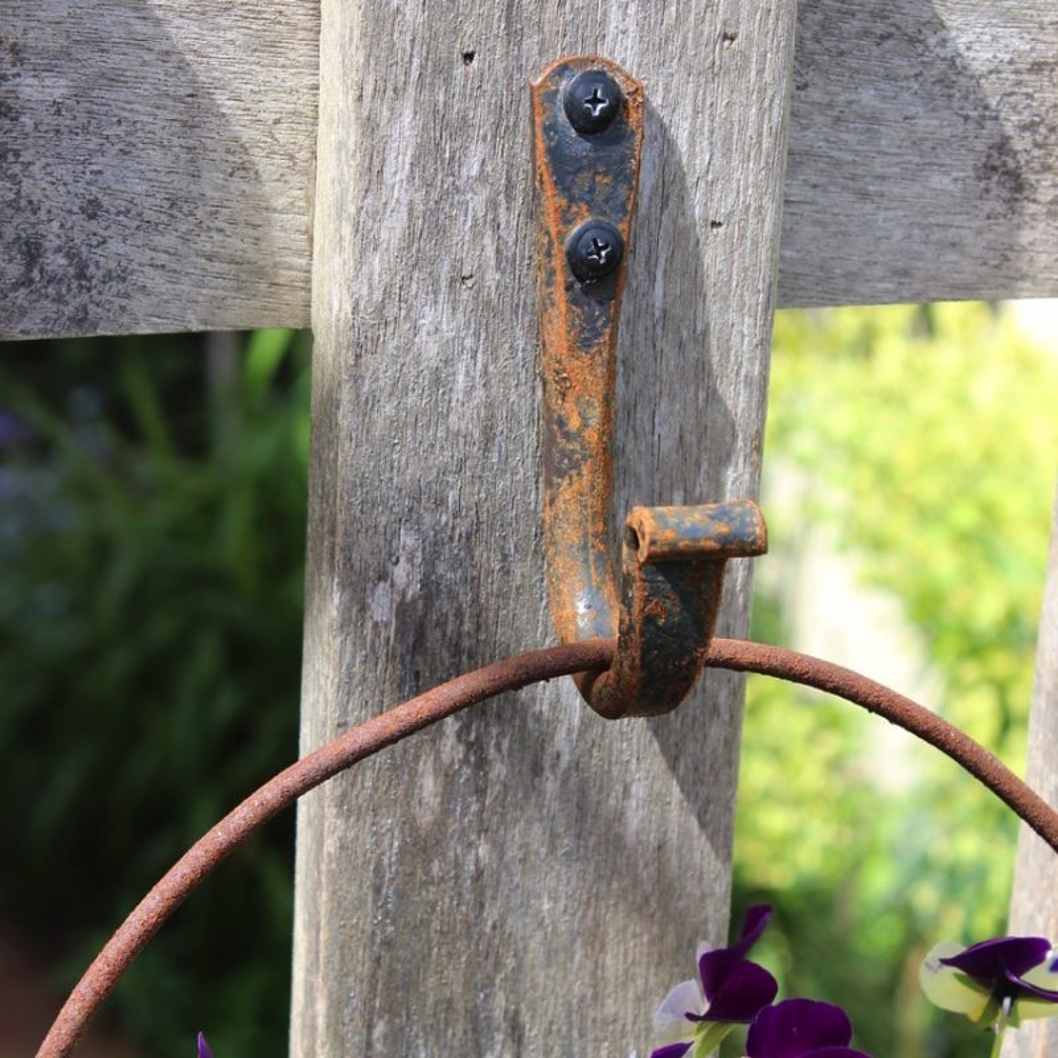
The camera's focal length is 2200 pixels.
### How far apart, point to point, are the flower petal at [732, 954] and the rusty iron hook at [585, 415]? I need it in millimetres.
Approx. 93 mm.

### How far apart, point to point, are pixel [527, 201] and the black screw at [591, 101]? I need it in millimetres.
Approx. 20 mm.

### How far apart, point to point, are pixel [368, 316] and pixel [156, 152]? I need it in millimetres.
Approx. 43 mm.

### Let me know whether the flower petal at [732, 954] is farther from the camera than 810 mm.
No.

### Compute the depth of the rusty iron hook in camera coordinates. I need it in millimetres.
Approx. 362 mm.

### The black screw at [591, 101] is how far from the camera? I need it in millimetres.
Approx. 353 mm.

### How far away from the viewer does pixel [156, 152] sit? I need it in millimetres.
Approx. 352 mm.

